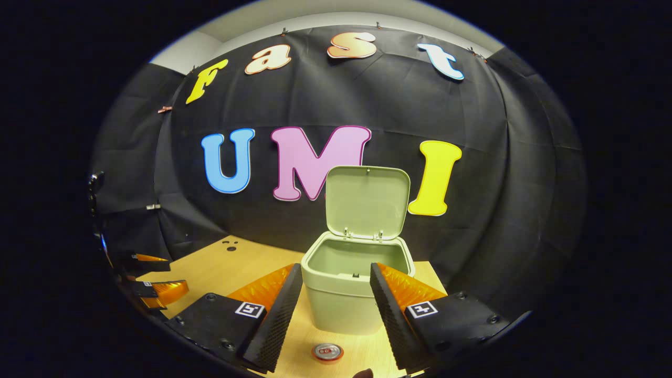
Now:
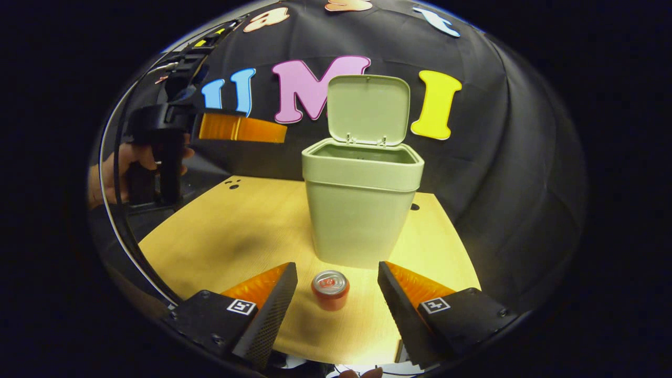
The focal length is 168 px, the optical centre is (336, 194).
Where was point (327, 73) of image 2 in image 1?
[326, 148]
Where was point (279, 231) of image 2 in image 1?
hidden
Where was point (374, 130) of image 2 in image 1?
[371, 225]
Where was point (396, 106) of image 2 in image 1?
[394, 200]
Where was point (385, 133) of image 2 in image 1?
[382, 228]
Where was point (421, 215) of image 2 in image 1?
hidden
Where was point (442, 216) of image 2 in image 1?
[435, 281]
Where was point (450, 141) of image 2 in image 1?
[446, 214]
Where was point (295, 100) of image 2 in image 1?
[294, 176]
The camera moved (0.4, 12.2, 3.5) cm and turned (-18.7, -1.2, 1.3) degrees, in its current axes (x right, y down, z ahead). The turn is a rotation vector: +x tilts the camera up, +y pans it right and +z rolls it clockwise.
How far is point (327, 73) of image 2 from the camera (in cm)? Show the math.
In image 1: (326, 148)
Lens distortion: too large to triangulate
Depth by eye: about 42.0 cm
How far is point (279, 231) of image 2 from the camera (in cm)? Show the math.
In image 1: hidden, so can't triangulate
Depth by eye: about 46.0 cm
